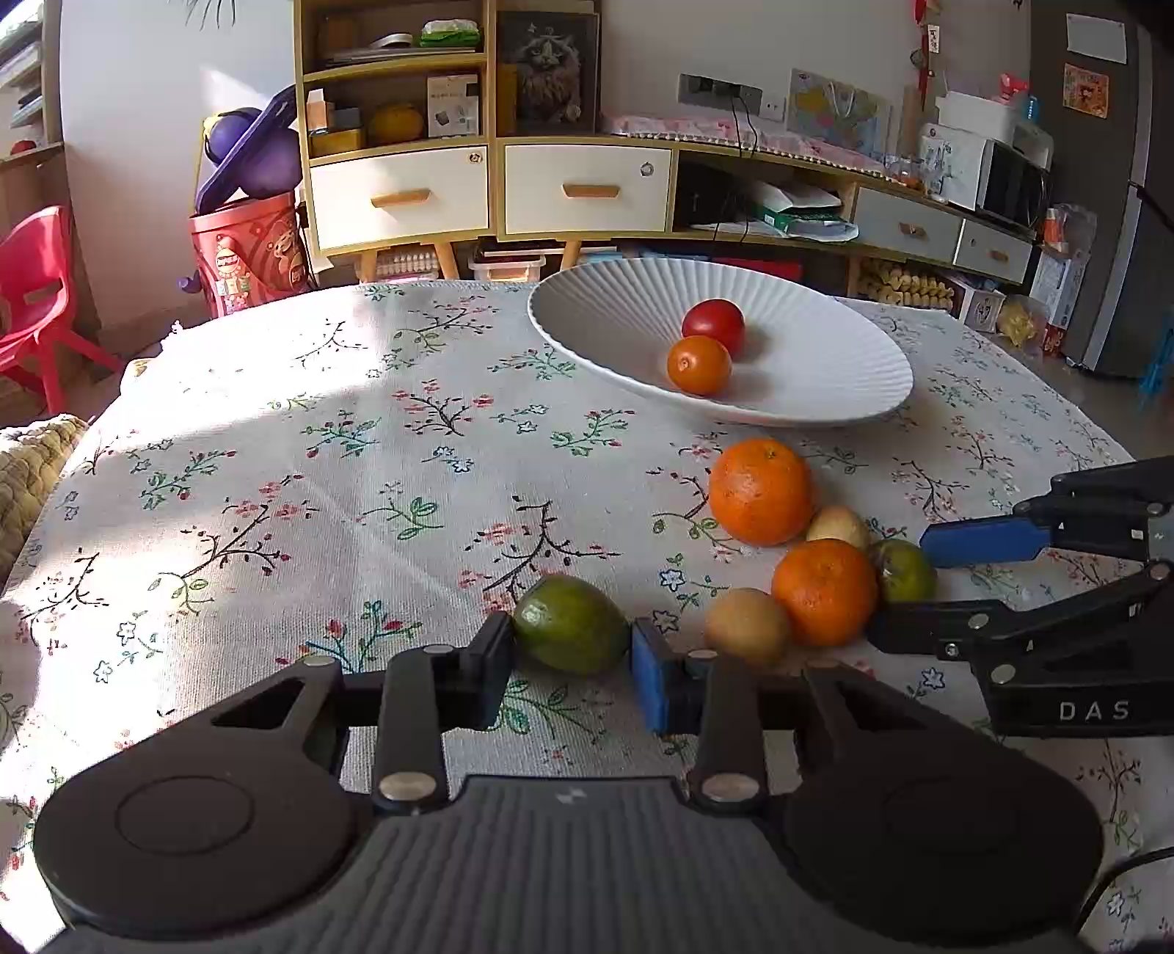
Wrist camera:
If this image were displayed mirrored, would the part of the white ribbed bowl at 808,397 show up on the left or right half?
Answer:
left
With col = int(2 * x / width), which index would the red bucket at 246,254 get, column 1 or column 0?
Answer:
column 0
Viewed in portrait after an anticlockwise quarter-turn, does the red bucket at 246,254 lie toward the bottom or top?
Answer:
bottom
